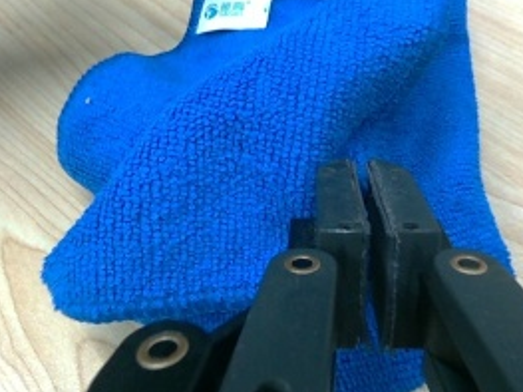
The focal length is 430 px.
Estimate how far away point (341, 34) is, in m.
0.126
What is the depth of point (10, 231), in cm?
16.5
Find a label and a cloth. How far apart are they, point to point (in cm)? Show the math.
Label: at (235, 10), depth ≈ 19.7 cm
Cloth: at (279, 138), depth ≈ 11.2 cm
Gap in the image plane ≈ 7.0 cm
Depth gap = 19.7 - 11.2 = 8.5 cm
Total distance = √(gap in the image plane² + depth gap²) = √(7.0² + 8.5²) = 11.0 cm
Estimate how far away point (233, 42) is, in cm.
19.1
